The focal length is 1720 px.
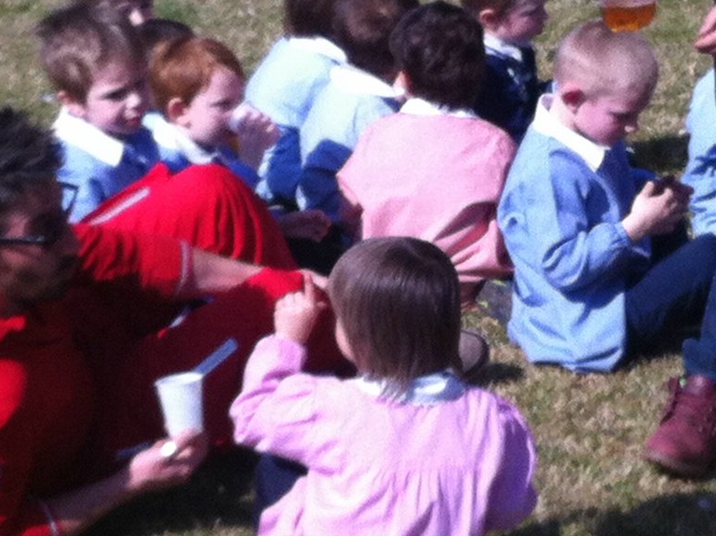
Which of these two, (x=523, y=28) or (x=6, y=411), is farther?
(x=523, y=28)

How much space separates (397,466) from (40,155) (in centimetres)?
105

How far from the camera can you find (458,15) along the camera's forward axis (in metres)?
5.65

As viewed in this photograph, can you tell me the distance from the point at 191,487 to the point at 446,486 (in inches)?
46.8

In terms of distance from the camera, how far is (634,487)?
4.64 meters

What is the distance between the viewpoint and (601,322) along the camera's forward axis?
17.3 ft

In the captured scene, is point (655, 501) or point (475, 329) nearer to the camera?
point (655, 501)

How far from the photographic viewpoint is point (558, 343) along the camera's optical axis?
17.5ft

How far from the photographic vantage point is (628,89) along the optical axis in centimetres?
510

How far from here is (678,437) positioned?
4595 millimetres

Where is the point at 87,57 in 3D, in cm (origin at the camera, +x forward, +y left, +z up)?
(508, 80, 62)

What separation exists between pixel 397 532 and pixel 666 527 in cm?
109

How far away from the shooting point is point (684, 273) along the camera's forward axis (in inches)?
206

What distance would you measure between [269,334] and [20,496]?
0.76 m

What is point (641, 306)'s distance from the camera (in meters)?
5.25

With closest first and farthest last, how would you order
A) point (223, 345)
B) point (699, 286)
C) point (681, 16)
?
1. point (223, 345)
2. point (699, 286)
3. point (681, 16)

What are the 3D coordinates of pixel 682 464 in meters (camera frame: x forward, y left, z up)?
(4.59, -0.87, -0.53)

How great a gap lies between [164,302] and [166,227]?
0.63 ft

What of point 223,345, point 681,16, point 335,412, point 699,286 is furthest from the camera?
point 681,16

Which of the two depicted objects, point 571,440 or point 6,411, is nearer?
point 6,411

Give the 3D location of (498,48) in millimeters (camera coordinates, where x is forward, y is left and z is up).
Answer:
(6528, -534, 834)

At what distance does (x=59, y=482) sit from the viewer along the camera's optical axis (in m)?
4.31

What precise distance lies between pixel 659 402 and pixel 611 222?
1.89 feet
